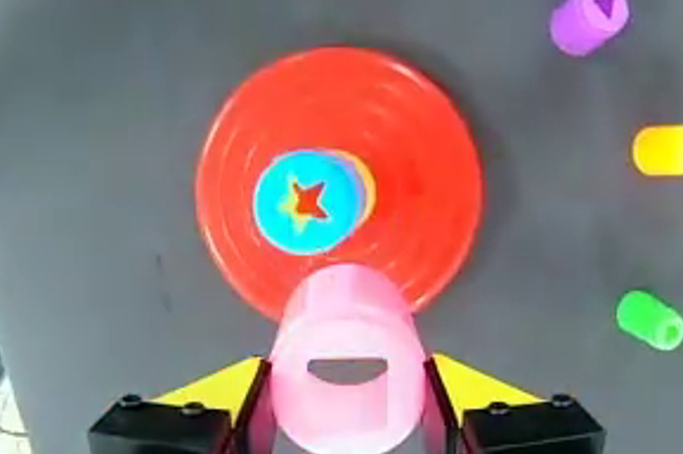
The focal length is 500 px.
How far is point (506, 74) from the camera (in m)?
0.300
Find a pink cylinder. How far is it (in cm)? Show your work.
Pixel: (348, 322)
Opposite edges: (272, 362), (424, 362)
Span in pixels = 424 - 272 = 152 px
True span ≈ 3.5 cm
Distance = focal length × true span / span in pixels = 500 × 3.5 / 152 = 11.5 cm
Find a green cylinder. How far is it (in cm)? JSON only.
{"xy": [646, 318], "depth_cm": 26.6}
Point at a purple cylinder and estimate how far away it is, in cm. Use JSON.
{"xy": [589, 20], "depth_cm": 24.8}
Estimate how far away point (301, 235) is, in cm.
22.2
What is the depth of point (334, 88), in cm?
28.5
